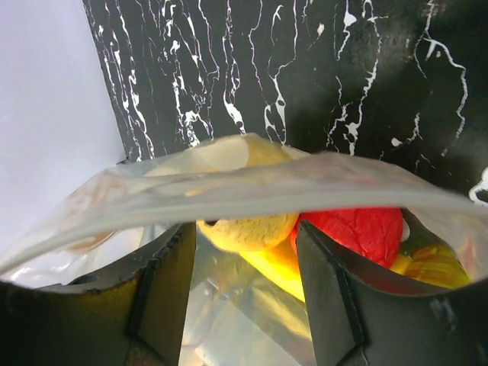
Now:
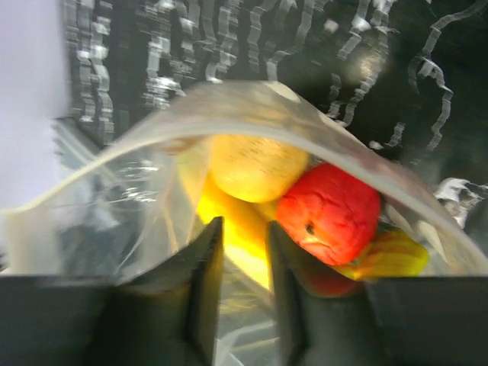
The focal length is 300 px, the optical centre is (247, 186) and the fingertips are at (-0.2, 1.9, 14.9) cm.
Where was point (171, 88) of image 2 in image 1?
[194, 119]
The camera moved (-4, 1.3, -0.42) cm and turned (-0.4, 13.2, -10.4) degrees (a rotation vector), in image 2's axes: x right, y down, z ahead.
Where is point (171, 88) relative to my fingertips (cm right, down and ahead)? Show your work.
Same point in image 1: (194, 119)
Lens distortion: small
Without the rotation = (194, 119) rotated by (0.4, -13.2, 10.4) degrees = (133, 97)
Disparity in x = 133 - 171 = -38 px
Pixels from centre = 133 - 247 = -114 px
Depth = (focal length * move right - pixels from centre * move ahead) / disparity = (300 * (-4) - (-114) * (-0.42)) / (-38) = (-1200 - 47.88) / (-38) = -1247.88 / (-38) = 32.8 cm
Right of the camera = (x - centre x) * depth / focal length = (171 - 247) * 32.8 / 300 = -8.3 cm
Down from the camera = (y - centre y) * depth / focal length = (88 - 186) * 32.8 / 300 = -10.7 cm
From the fingertips = (right, down, depth) - fingertips = (-8.3, -10.7, 32.8) - (-0.2, 1.9, 14.9) = (-8.1, -12.6, 17.9) cm
Would closing now pinch that exact spot? no
